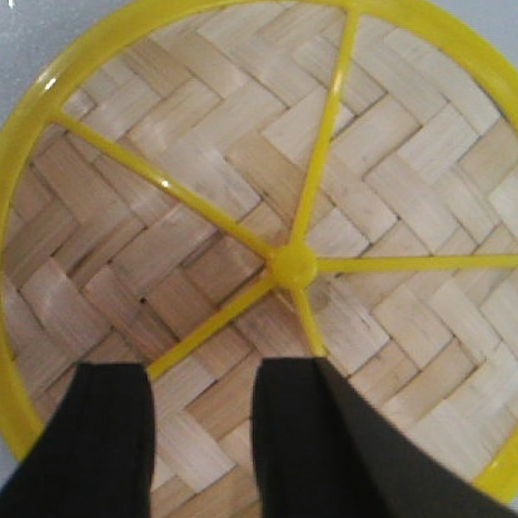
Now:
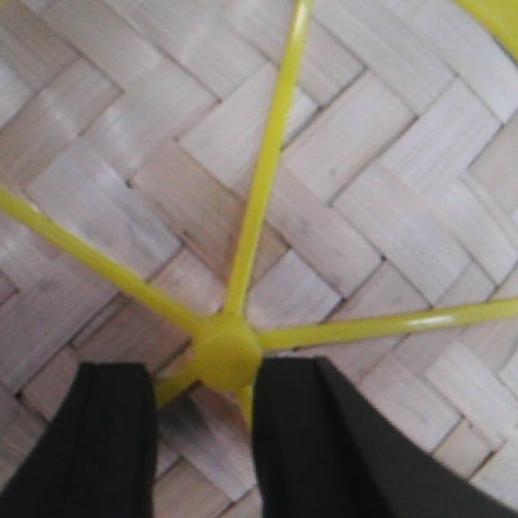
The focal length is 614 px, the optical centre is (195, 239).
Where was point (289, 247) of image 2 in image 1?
[334, 205]
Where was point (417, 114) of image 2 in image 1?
[421, 124]
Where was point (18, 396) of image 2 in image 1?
[142, 301]
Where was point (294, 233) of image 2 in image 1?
[338, 196]
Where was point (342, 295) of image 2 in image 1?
[369, 241]
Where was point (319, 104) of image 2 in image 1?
[355, 114]
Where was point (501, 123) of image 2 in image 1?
[479, 135]
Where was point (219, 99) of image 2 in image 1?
[288, 107]
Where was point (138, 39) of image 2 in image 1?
[233, 67]
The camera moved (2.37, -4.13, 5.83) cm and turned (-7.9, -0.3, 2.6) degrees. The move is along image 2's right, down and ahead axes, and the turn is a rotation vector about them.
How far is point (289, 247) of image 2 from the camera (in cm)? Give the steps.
Match in image 1: (334, 205)
Lens distortion: small
With the camera's turn undone = (334, 205) rotated by (7.9, 0.3, -2.6) degrees = (336, 112)
Shift in y = 112 - 247 = -135 px
Pixels from centre = 112 - 239 = -127 px
Depth = (focal length · move down - pixels from centre · move ahead) / shift = (614 · (-4.13) - (-127) · 5.83) / (-135) = (-2535.82 - (-740.41)) / (-135) = -1795.41 / (-135) = 13.3 cm
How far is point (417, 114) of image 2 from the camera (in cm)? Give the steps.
Match in image 1: (421, 124)
Lens distortion: small
With the camera's turn undone = (421, 124) rotated by (7.9, 0.3, -2.6) degrees = (426, 22)
Shift in y = 22 - 114 = -92 px
Pixels from centre = 22 - 239 = -217 px
Depth = (focal length · move down - pixels from centre · move ahead) / shift = (614 · (-4.13) - (-217) · 5.83) / (-92) = (-2535.82 - (-1265.11)) / (-92) = -1270.71 / (-92) = 13.8 cm
